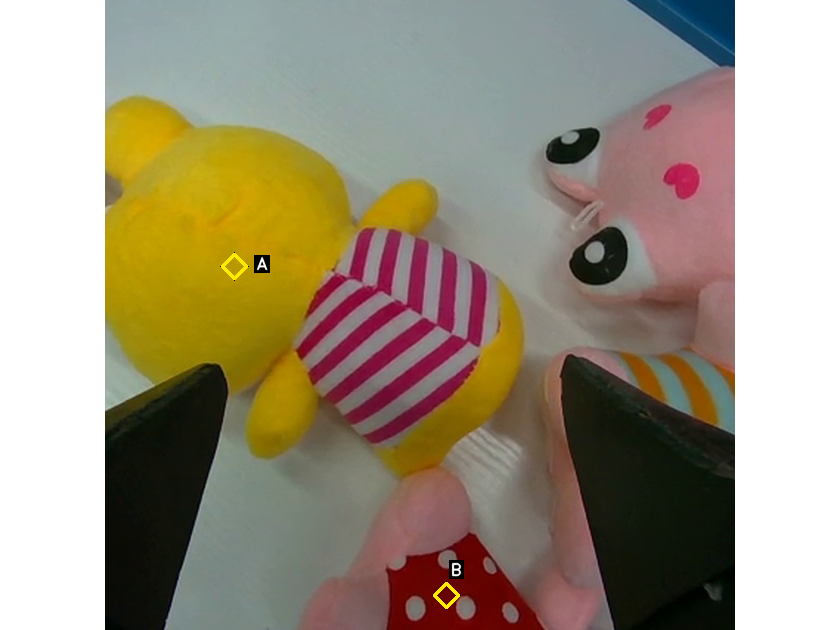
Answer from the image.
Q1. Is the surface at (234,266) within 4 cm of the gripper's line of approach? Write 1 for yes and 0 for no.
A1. 0

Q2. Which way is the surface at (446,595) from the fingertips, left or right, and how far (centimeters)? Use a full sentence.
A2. Lining my fingers up with the surface at (446,595) takes a sideways move of 1.8 cm to the right.

